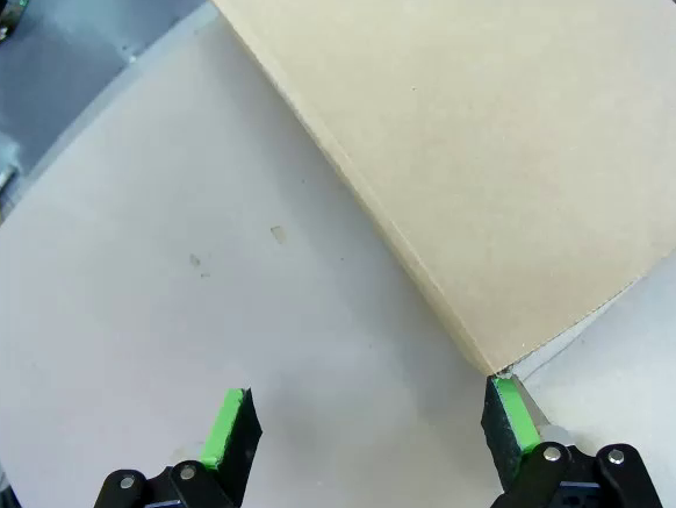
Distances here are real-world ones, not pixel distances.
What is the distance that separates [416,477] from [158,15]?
1.79 m

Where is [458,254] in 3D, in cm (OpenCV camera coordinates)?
(3.8, 0.0, 12.8)

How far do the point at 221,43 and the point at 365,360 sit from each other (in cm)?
25.4

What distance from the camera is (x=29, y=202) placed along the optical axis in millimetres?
310

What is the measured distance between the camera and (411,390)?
0.23m

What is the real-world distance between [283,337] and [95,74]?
1717 millimetres

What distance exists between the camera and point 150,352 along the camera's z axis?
261 mm

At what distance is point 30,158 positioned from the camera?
142.6 cm

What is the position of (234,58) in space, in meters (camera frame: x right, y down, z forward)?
(-0.077, -0.146, 0.286)

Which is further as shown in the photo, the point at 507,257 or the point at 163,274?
the point at 163,274

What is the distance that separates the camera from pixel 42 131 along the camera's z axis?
1.44 m

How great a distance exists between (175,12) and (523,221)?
1747mm

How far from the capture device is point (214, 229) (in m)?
0.27

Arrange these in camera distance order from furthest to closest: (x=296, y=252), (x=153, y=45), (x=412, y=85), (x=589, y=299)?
(x=153, y=45) > (x=296, y=252) > (x=412, y=85) > (x=589, y=299)

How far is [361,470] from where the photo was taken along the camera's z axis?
0.23 m

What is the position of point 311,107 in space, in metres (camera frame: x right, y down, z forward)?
(-0.010, -0.054, 0.149)

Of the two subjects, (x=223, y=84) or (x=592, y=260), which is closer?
(x=592, y=260)

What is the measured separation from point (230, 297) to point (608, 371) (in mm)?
210

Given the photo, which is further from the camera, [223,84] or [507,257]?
[223,84]

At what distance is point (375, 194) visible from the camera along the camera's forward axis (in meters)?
0.14

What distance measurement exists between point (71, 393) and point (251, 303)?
0.572 ft

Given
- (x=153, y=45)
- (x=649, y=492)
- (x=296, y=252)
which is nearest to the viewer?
(x=649, y=492)

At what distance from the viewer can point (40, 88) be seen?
1477mm
